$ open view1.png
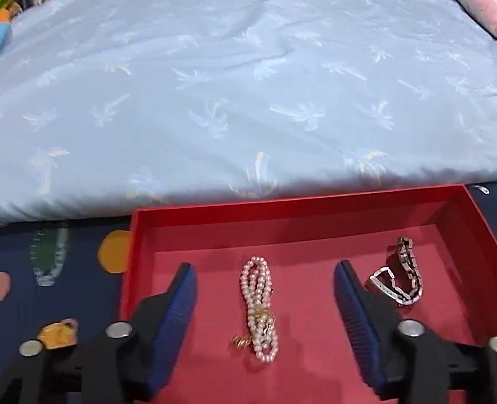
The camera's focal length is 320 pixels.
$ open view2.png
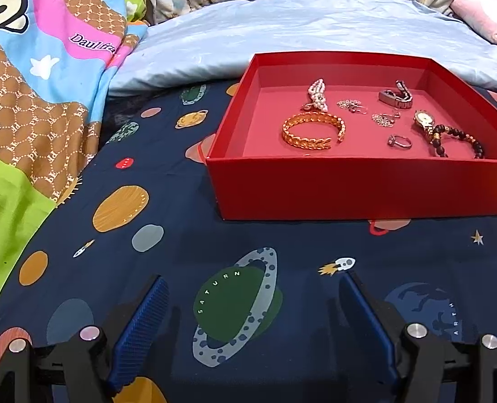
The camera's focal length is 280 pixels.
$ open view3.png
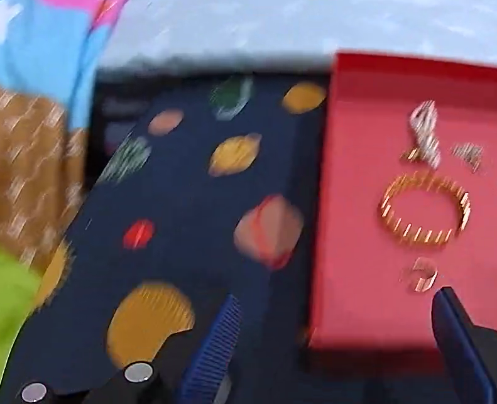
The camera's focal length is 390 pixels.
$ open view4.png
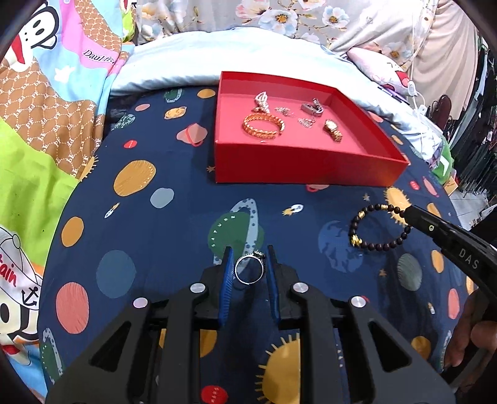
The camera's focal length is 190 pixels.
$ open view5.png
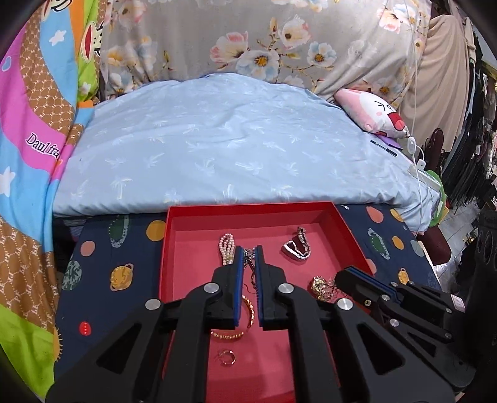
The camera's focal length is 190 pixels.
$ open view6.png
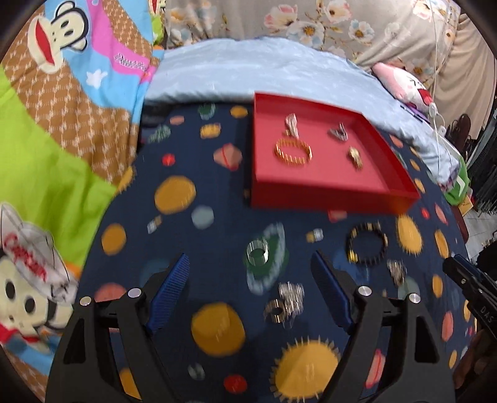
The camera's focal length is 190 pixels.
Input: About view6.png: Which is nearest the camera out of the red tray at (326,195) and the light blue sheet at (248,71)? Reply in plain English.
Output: The red tray is closest.
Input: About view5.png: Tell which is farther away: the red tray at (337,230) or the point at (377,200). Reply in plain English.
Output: The point at (377,200), I'd say.
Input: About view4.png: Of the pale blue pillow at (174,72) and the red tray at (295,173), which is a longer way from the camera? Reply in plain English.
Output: I'd go with the pale blue pillow.
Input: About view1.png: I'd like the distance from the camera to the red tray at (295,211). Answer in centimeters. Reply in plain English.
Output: Somewhere near 20.4 centimeters.
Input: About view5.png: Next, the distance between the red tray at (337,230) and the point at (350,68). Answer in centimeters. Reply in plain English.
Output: I get 101.1 centimeters.
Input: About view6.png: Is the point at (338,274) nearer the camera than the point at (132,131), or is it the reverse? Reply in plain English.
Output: The nearer one is the point at (338,274).
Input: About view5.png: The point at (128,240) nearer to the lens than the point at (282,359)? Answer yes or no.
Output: No.
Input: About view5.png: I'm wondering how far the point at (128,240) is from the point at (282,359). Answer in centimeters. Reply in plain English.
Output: approx 25.6 centimeters
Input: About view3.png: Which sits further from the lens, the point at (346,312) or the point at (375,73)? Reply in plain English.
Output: The point at (375,73) is further.
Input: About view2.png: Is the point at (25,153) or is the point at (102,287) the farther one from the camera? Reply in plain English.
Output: The more distant is the point at (25,153).
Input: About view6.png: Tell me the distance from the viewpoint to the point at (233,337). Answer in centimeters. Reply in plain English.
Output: It's roughly 13.5 centimeters from the lens.
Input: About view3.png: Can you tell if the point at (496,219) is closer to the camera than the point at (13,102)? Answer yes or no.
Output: Yes.
